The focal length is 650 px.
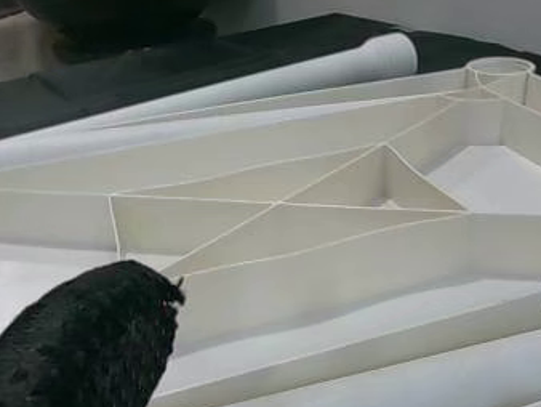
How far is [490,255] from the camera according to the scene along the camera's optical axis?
10.24 inches

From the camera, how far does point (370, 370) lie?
0.626ft

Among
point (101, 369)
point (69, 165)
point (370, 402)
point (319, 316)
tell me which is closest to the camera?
point (101, 369)

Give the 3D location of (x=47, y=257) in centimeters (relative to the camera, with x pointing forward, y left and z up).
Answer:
(31.2, 10.4, -2.5)

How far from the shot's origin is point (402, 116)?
41.3 centimetres

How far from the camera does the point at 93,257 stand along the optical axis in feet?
1.019

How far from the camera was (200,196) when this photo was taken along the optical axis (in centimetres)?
34.1

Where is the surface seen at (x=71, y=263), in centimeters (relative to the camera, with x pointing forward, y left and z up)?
(30.7, 9.2, -2.8)

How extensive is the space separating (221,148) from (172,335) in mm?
288

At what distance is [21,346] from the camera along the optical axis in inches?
2.77

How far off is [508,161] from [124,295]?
13.41 inches

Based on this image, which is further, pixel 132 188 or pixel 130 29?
pixel 130 29

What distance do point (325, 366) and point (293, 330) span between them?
0.192 ft

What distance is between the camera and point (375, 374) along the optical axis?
0.563 feet

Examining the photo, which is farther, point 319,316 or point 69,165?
point 69,165

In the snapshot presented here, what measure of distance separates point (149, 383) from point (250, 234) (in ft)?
0.616

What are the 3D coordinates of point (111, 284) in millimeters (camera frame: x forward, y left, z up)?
(87, 21, -11)

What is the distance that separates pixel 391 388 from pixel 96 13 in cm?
80.1

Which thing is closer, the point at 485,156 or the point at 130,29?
the point at 485,156

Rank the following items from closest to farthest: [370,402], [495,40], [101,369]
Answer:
1. [101,369]
2. [370,402]
3. [495,40]

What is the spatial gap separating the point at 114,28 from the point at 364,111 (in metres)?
0.573

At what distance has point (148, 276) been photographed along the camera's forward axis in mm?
96

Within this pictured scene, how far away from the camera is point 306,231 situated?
0.927 ft
